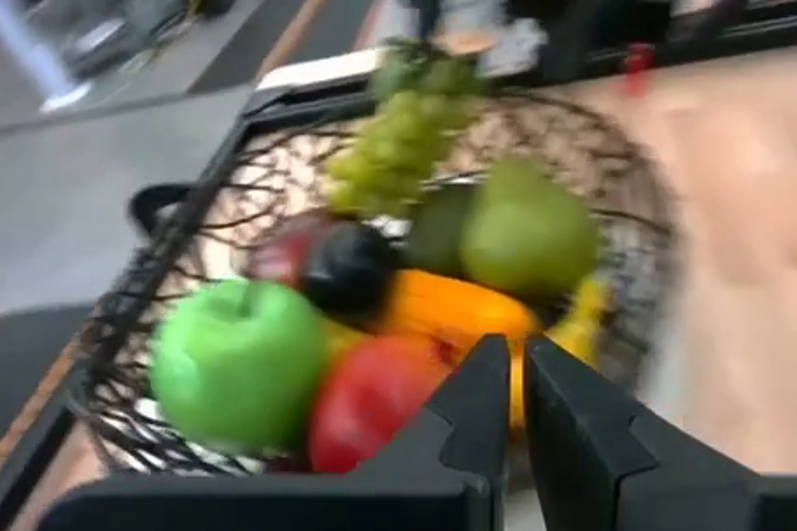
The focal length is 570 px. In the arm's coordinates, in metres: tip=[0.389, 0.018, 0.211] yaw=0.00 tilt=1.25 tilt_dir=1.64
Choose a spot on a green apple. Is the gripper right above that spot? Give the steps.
Green apple: at (240, 360)
Going straight down, the gripper lands: below the image
Gap right in the image ≈ -0.123 m
Gap up in the image ≈ 0.086 m
Image right, in the arm's axes = (cos(yaw), sin(yaw)) = (cos(0.00), sin(0.00)) = (1.000, 0.000)
Image up, in the arm's axes = (-sin(yaw), cos(yaw)) = (0.000, 1.000)
Move = gap right × image right + gap up × image up = -0.123 × (1.000, 0.000) + 0.086 × (0.000, 1.000) = (-0.123, 0.086) m
Target = tip + move = (0.389, 0.018) + (-0.123, 0.086) = (0.266, 0.104) m
Length of the move = √((-0.123)² + 0.086²) = 0.150 m
Lined up (within 0.02 m)? 0.150 ≥ 0.02, so no
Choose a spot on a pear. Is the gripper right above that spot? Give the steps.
Pear: at (524, 239)
Going straight down, the gripper lands: below the image
Gap right in the image ≈ 0.000 m
Gap up in the image ≈ 0.167 m
Image right, in the arm's axes = (cos(yaw), sin(yaw)) = (cos(0.00), sin(0.00)) = (1.000, 0.000)
Image up, in the arm's axes = (-sin(yaw), cos(yaw)) = (0.000, 1.000)
Move = gap right × image right + gap up × image up = 0.000 × (1.000, 0.000) + 0.167 × (0.000, 1.000) = (0.000, 0.167) m
Target = tip + move = (0.389, 0.018) + (0.000, 0.167) = (0.389, 0.185) m
Length of the move = √(0.000² + 0.167²) = 0.167 m
Lined up (within 0.02 m)? 0.167 ≥ 0.02, so no
